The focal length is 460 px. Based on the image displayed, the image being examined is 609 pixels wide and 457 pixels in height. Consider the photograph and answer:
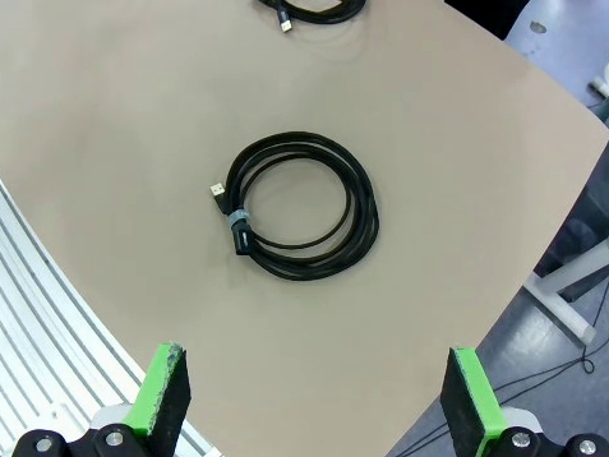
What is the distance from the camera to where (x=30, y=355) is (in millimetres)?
551

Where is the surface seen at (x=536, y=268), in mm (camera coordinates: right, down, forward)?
(732, 128, 1324)

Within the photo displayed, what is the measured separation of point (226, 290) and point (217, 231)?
62mm

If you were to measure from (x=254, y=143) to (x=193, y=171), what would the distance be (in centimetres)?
7.4

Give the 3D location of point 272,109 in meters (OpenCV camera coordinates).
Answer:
(-0.036, -0.137, 0.515)

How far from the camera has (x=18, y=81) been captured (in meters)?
0.54

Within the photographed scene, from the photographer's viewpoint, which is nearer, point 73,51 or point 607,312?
point 73,51

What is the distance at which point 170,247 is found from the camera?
1.500ft

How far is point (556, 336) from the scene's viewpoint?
128.7 centimetres

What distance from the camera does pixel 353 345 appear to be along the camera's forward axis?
1.392 feet

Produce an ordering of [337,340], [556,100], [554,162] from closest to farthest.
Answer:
1. [337,340]
2. [554,162]
3. [556,100]

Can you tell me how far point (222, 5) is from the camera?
57.8 cm

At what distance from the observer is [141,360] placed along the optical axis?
417mm

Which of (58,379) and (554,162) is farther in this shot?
(58,379)

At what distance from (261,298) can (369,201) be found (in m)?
0.14

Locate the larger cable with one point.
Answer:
(300, 206)

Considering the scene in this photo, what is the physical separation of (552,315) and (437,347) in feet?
3.67

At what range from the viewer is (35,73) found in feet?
1.78
